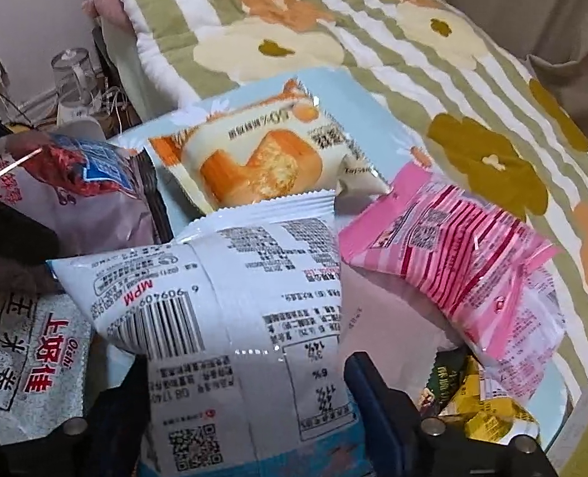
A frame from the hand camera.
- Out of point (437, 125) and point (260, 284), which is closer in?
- point (260, 284)
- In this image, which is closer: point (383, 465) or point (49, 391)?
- point (383, 465)
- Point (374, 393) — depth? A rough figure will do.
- roughly 3 in
